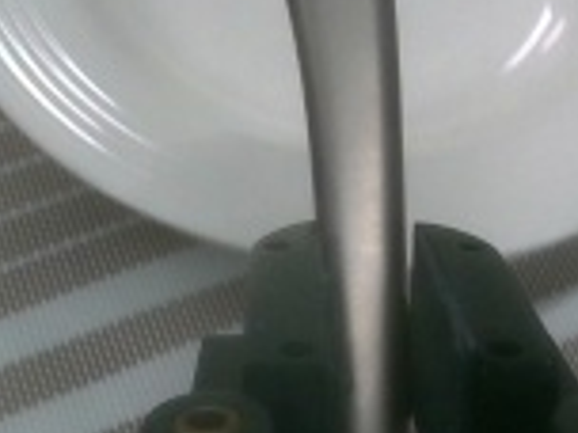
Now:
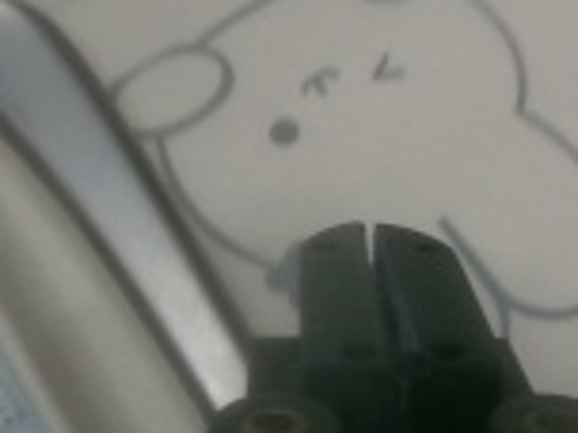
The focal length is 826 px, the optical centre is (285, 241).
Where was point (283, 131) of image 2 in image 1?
out of view
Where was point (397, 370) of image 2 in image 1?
on the gripper
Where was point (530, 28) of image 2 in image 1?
out of view
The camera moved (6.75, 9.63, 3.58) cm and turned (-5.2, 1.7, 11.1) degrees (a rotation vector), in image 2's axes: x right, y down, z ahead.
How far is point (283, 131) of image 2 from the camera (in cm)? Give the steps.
Match in image 1: out of view, so can't triangulate
Depth ≈ 12.8 cm
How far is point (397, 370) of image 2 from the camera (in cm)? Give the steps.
Match in image 1: it moves with the camera, so can't triangulate
Depth ≈ 7.8 cm
